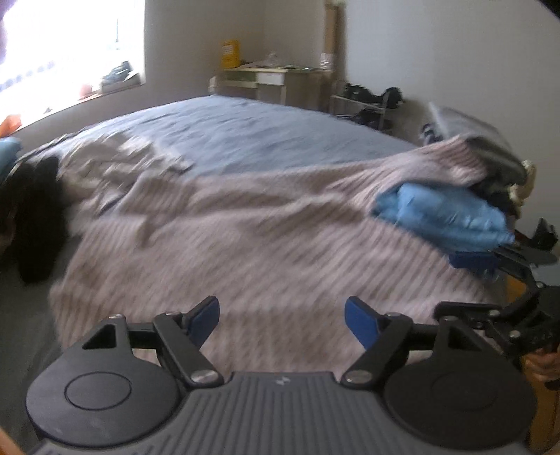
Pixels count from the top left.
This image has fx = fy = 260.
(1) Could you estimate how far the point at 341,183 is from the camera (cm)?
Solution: 47 centimeters.
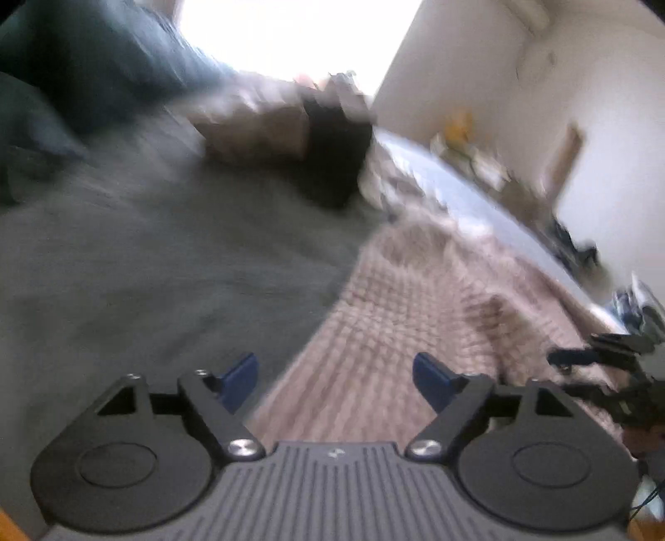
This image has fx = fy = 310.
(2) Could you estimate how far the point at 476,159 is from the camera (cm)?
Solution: 204 centimeters.
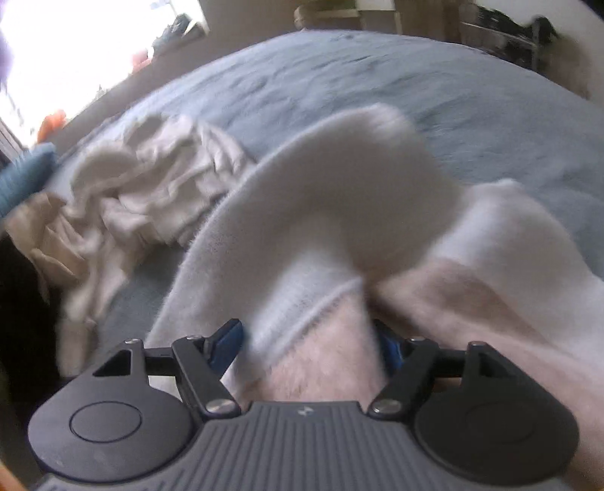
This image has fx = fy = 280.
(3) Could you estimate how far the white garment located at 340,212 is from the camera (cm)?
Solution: 16 centimeters.
